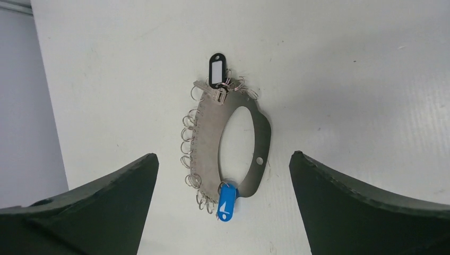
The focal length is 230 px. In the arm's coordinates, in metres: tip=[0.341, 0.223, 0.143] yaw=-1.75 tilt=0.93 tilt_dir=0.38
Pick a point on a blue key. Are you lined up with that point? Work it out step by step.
Blue key: pixel (228, 191)
Spot straight below the gripper: (292, 131)
Offset right in the picture: about -0.078 m
Offset up in the picture: about -0.084 m
Picture right, in the arm's axes = (cos(yaw), sin(yaw)) = (cos(-1.75), sin(-1.75)) = (-0.178, -0.984)
Picture up, in the arm's axes = (-sin(yaw), cos(yaw)) = (0.984, -0.178)
Move = offset right * picture right + offset up * picture up = -0.078 * (-0.178, -0.984) + (-0.084) * (0.984, -0.178) = (-0.069, 0.092) m
Target = tip + move = (0.341, 0.223) + (-0.069, 0.092) = (0.272, 0.315) m
Distance to move = sqrt((-0.069)^2 + 0.092^2) = 0.115 m
Lined up (within 0.02 m)? 0.115 >= 0.02, so no
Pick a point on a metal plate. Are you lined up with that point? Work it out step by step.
Metal plate: pixel (213, 115)
Spot straight below the gripper: (292, 131)
Offset right in the picture: about -0.111 m
Offset up in the picture: about 0.014 m
Picture right, in the arm's axes = (cos(yaw), sin(yaw)) = (cos(-1.75), sin(-1.75)) = (-0.178, -0.984)
Picture up, in the arm's axes = (-sin(yaw), cos(yaw)) = (0.984, -0.178)
Move = offset right * picture right + offset up * picture up = -0.111 * (-0.178, -0.984) + 0.014 * (0.984, -0.178) = (0.034, 0.107) m
Target = tip + move = (0.341, 0.223) + (0.034, 0.107) = (0.375, 0.330) m
Distance to move = sqrt(0.034^2 + 0.107^2) = 0.112 m
Lined up (within 0.02 m)? 0.112 >= 0.02, so no
